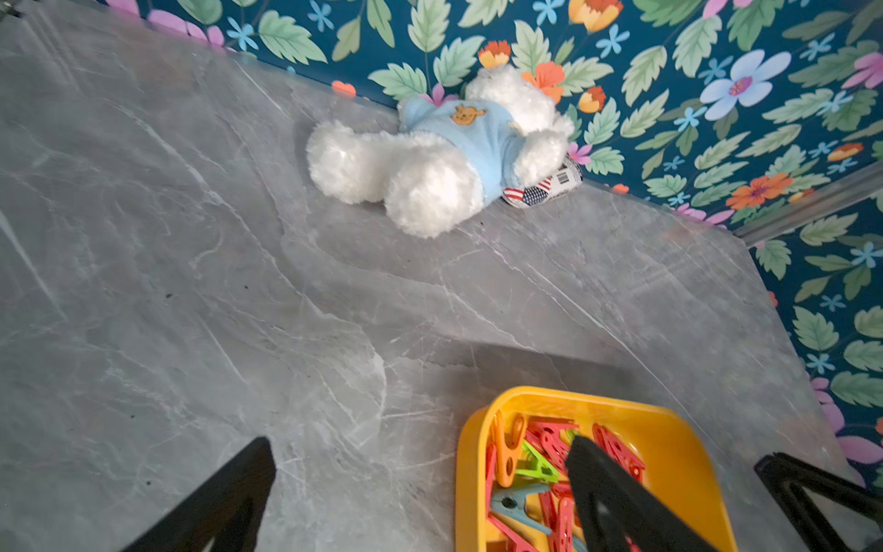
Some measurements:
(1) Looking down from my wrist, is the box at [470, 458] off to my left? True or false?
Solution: false
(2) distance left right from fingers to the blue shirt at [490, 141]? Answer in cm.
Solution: Something like 6.3 cm to the right.
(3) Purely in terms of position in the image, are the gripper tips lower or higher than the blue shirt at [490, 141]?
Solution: The gripper tips are lower in the image.
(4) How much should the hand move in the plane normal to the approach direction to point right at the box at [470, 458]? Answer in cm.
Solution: You'd move 3.3 cm to the right and 13.2 cm down.
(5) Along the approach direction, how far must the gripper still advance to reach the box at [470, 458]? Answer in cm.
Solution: Looks like 8.9 cm.
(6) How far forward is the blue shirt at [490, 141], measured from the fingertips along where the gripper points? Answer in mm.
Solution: Around 273 mm to go.
